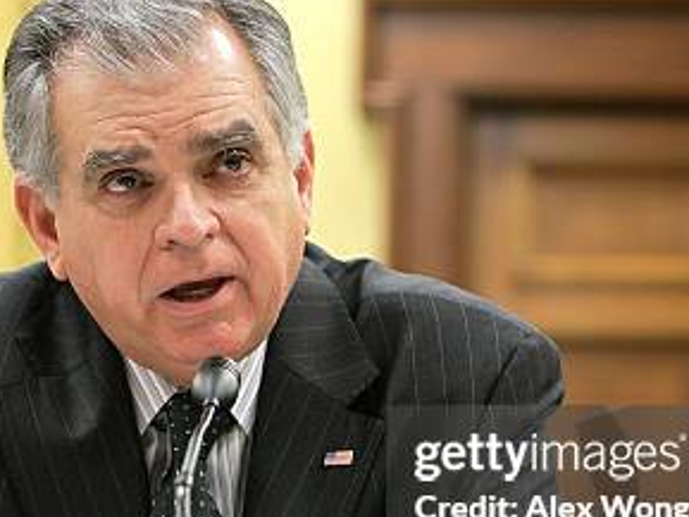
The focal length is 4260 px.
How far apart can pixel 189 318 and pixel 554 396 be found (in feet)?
1.53

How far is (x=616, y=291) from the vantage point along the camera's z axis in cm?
928

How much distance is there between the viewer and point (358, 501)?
176 inches

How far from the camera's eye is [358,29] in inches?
361

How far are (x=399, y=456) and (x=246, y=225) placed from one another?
0.97 feet

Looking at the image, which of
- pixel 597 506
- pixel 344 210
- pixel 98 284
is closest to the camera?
pixel 597 506

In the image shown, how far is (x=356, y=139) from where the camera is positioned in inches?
362

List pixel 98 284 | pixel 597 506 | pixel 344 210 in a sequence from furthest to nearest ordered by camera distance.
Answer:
pixel 344 210 > pixel 98 284 > pixel 597 506

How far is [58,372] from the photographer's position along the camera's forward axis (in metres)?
4.83

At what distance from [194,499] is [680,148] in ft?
15.8

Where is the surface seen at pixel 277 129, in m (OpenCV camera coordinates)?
(-0.07, -0.14, 4.56)

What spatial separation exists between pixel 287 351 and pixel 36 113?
15.0 inches

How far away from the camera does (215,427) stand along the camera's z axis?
15.3 feet

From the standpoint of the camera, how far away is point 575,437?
3887mm

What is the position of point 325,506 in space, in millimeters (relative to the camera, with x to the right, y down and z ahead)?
(-20, 259, 4455)

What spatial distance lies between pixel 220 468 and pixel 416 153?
448cm

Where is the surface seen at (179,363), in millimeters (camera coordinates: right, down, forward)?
(-179, 114, 4621)

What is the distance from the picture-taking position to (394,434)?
176 inches

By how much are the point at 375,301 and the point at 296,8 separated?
4425mm

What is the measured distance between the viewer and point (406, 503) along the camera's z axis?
4101 millimetres

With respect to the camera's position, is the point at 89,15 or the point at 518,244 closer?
the point at 89,15

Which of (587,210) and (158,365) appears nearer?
(158,365)

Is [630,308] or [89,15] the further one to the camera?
[630,308]
